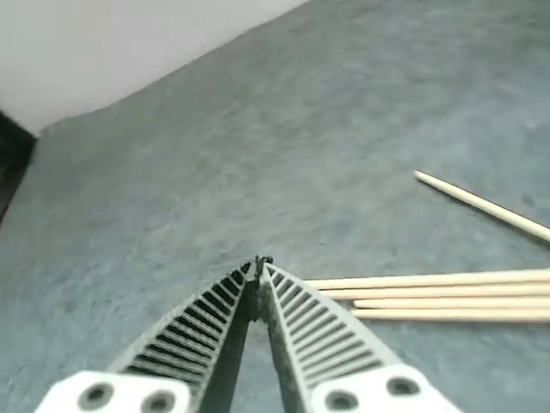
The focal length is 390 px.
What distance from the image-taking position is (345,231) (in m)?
0.260

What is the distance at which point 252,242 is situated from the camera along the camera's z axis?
285mm

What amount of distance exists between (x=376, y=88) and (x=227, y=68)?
0.168 m

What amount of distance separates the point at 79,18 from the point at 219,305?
47.6 centimetres

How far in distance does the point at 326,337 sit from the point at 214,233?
21.7 cm

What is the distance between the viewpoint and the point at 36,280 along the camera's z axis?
1.199 feet

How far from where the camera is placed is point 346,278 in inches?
9.59

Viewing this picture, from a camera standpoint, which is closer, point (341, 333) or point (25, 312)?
point (341, 333)

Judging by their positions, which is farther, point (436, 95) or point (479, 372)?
point (436, 95)

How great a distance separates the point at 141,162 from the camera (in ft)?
1.278

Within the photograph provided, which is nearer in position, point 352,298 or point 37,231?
point 352,298

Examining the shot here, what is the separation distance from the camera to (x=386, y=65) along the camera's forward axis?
32.3cm

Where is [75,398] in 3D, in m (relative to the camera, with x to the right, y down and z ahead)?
(-0.034, 0.035, 0.070)

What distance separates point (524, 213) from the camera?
0.730 feet

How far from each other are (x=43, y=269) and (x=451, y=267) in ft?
1.147

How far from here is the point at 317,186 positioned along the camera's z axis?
28.8 centimetres

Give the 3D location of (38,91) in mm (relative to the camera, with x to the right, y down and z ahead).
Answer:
(-314, -150, 537)

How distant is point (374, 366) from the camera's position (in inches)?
3.22

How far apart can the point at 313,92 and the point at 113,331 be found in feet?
0.829

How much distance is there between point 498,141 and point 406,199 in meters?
0.068

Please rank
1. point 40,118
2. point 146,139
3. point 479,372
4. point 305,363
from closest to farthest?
point 305,363, point 479,372, point 146,139, point 40,118

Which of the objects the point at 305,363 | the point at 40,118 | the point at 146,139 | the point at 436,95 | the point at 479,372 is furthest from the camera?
the point at 40,118

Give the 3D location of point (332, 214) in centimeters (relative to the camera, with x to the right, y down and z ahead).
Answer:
(4.5, 0.9, 27.1)
